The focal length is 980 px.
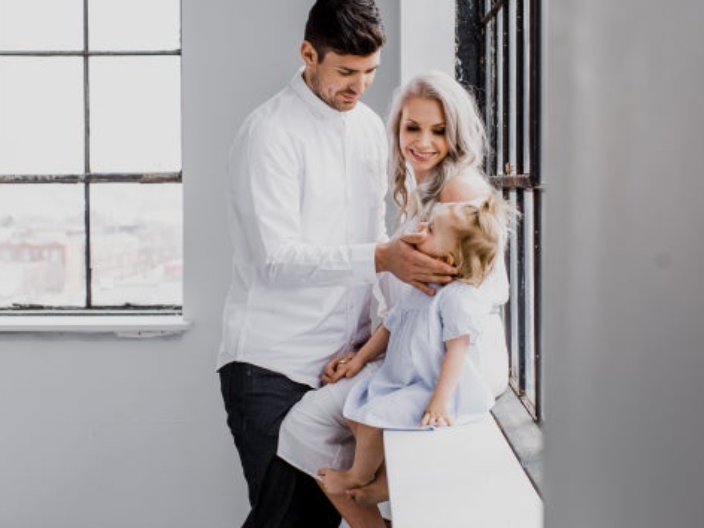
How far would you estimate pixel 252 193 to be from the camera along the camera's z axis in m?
2.01

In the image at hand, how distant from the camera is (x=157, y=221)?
370 centimetres

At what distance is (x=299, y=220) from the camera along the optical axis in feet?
6.80

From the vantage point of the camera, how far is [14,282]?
376 cm

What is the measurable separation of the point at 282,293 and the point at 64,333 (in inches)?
67.5

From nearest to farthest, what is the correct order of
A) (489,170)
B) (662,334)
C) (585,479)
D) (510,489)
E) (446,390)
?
(662,334) < (585,479) < (510,489) < (446,390) < (489,170)

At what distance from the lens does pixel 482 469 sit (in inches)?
62.5

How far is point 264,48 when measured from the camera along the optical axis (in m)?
3.44

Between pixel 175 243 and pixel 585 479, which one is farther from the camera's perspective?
pixel 175 243

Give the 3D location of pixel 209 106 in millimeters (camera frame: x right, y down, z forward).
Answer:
(-499, -553, 3473)

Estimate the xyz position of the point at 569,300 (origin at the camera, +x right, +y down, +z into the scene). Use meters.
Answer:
(0.09, 0.01, 0.40)

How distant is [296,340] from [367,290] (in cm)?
22

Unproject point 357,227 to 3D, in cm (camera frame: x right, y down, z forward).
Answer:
(1, -8, 219)

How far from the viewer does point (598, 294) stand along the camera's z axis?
0.36m

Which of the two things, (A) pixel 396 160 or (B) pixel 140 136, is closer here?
(A) pixel 396 160

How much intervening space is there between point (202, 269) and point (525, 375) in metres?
1.56

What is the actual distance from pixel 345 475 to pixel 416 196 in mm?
582

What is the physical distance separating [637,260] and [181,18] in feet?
11.1

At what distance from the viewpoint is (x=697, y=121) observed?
26 cm

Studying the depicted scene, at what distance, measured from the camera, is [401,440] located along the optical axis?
68.6 inches

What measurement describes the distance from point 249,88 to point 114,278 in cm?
90

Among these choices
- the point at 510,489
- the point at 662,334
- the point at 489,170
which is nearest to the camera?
the point at 662,334

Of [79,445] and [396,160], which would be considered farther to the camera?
[79,445]
